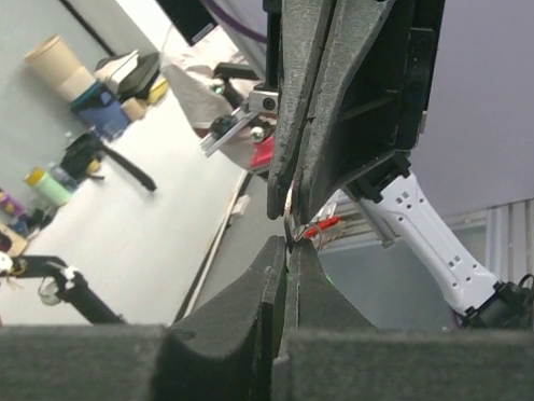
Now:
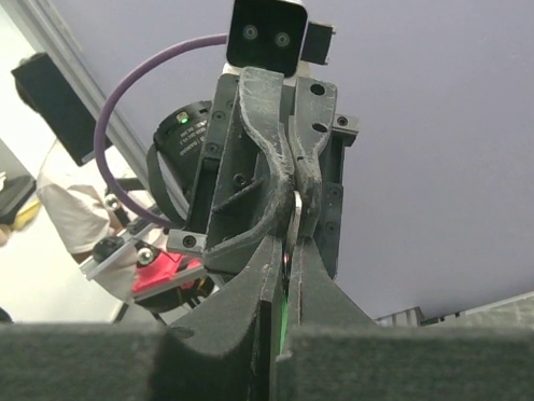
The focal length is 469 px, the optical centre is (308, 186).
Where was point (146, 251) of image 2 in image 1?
[258, 131]
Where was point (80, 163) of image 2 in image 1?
[191, 43]
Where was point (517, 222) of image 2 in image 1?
out of view
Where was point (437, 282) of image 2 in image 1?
out of view
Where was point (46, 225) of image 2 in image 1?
[173, 102]
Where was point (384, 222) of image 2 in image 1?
[509, 105]
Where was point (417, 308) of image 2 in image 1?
out of view
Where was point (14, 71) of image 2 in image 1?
out of view
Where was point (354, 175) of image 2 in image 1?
[477, 50]
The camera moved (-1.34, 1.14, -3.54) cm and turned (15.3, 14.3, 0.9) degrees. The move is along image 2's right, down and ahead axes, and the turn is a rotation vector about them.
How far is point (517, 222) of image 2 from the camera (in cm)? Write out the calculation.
Same point in image 1: out of view, so can't triangulate
Depth by eye: about 80.8 cm
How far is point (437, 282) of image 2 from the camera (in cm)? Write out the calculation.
Same point in image 1: out of view, so can't triangulate
Depth by eye: about 88.5 cm
